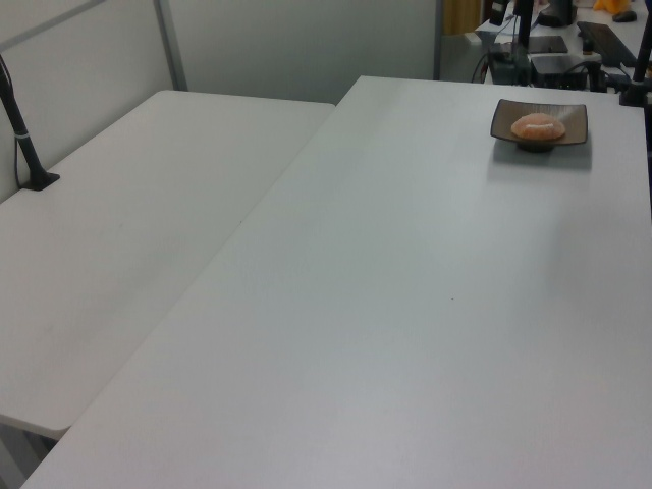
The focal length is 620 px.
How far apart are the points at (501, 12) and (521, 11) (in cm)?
9.3
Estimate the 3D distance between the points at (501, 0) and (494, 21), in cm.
4.6
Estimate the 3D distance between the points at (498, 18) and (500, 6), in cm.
2.1
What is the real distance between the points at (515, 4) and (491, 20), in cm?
9.8
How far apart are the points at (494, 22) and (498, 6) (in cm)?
3.0
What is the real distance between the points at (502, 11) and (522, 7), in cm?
9.3
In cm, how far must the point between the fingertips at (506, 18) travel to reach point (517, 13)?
4.2
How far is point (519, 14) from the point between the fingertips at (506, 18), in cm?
4.3
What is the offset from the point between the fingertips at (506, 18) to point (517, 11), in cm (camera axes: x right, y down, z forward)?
2.6, -2.2, 2.6
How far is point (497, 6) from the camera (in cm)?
104.4
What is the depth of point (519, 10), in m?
1.118
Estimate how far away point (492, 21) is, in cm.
106.3
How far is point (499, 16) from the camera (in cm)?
105.1
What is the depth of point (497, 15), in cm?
104.6
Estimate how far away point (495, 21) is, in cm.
105.4
